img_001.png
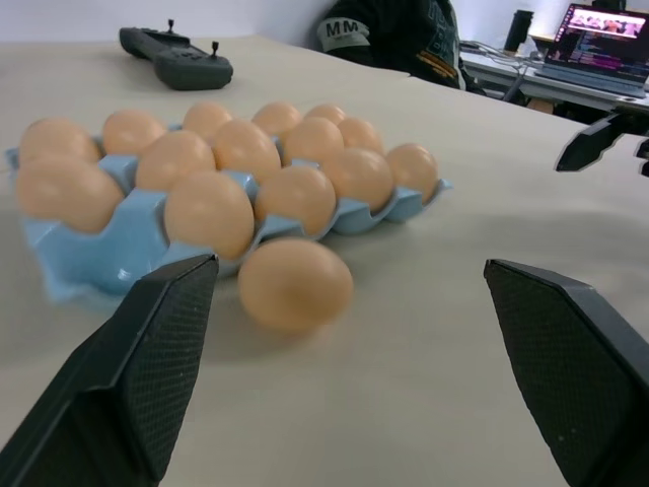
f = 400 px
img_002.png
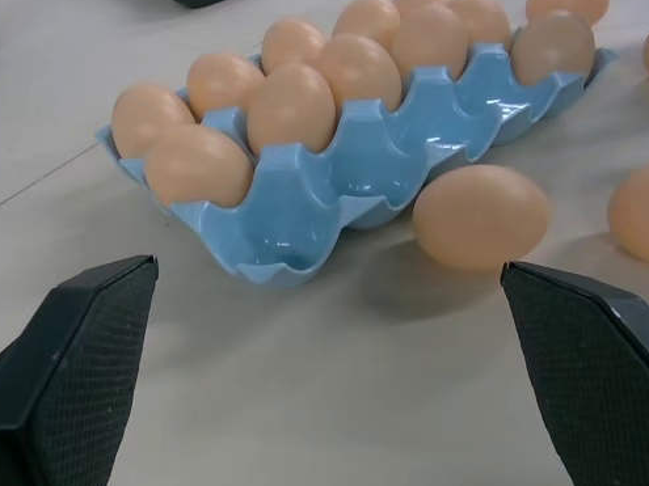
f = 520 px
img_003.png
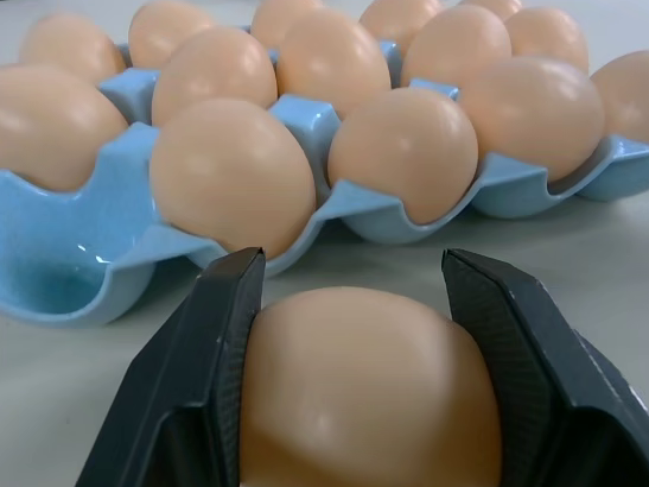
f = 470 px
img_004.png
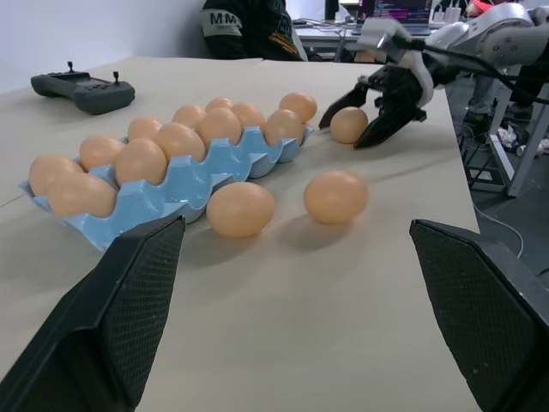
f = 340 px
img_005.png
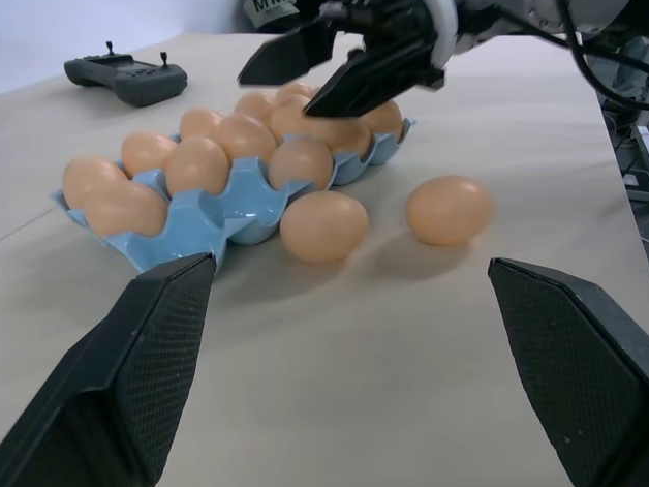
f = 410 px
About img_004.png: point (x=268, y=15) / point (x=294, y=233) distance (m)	0.977
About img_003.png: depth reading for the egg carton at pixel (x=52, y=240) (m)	0.122
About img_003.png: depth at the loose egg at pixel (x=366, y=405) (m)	0.069
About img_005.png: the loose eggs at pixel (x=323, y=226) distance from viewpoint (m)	0.211
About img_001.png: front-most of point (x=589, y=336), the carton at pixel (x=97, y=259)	point (x=589, y=336)
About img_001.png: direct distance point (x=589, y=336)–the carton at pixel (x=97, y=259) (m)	0.178
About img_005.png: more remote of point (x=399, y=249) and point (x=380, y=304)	point (x=399, y=249)
